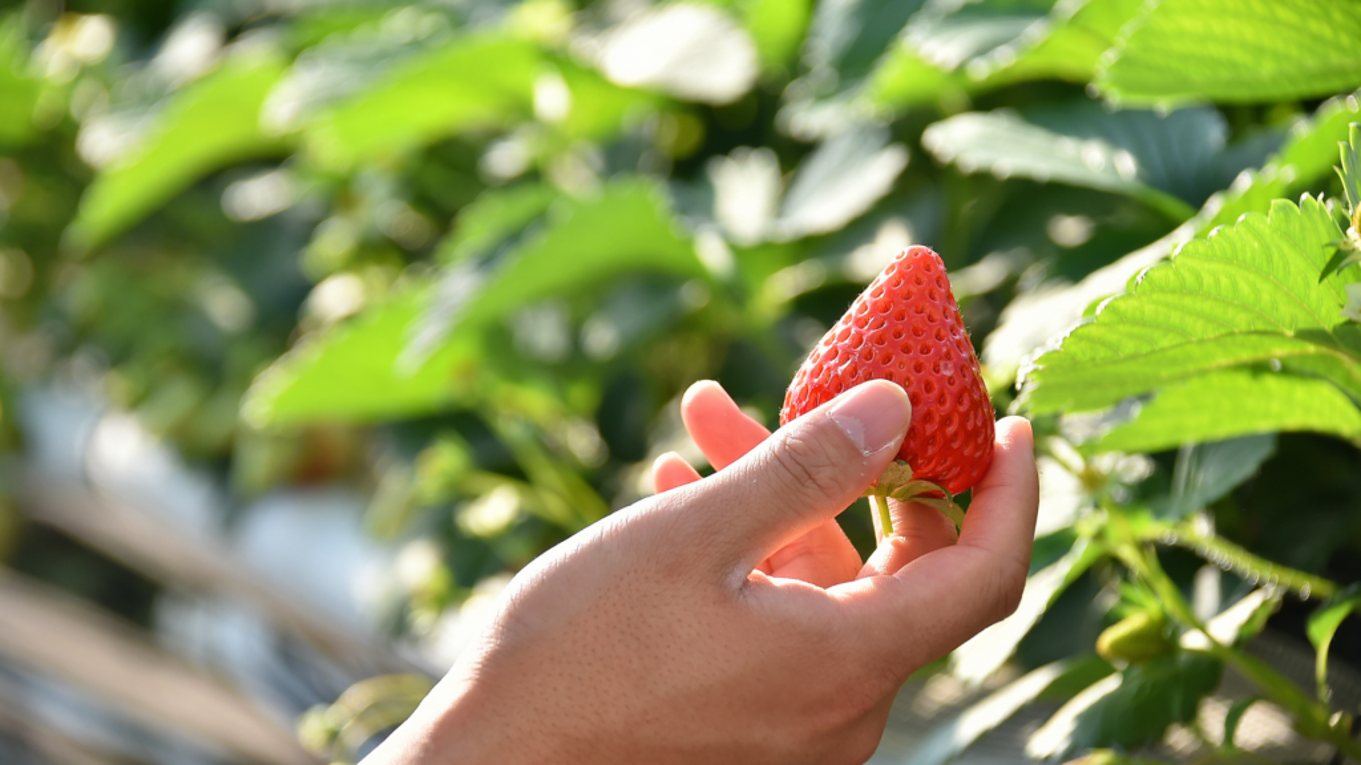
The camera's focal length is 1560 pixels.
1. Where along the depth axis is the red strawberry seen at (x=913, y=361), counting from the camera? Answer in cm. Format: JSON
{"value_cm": 31.8}
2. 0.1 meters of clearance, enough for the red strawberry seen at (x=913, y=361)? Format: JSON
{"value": true}
